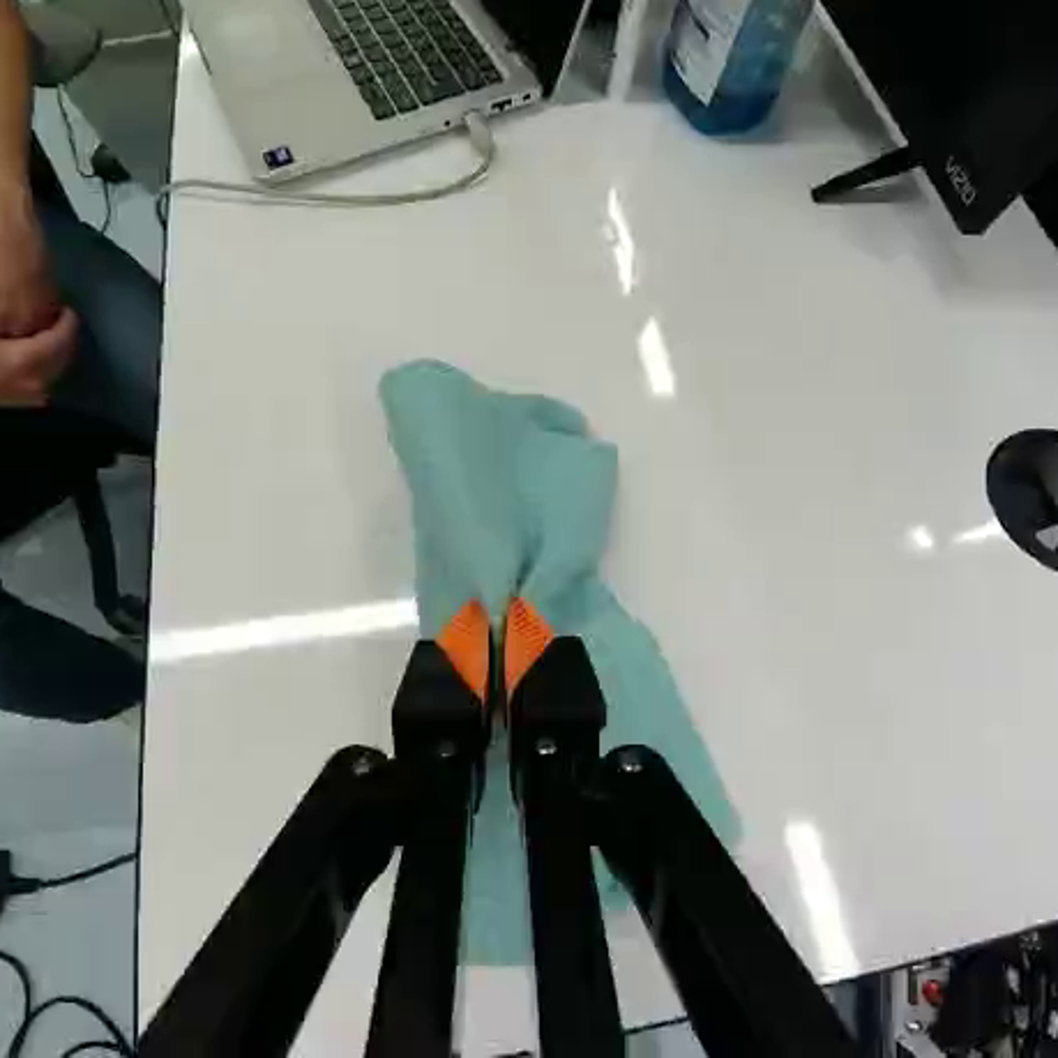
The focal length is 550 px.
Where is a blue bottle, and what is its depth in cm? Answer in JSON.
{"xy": [738, 38], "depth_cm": 34.5}
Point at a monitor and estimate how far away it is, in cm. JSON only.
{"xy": [1026, 58], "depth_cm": 26.4}
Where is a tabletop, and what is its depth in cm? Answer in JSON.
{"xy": [837, 646], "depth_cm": 27.2}
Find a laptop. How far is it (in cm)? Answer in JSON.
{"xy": [369, 58], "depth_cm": 41.3}
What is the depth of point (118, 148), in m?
1.315
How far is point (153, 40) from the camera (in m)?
1.107
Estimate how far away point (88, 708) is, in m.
0.813
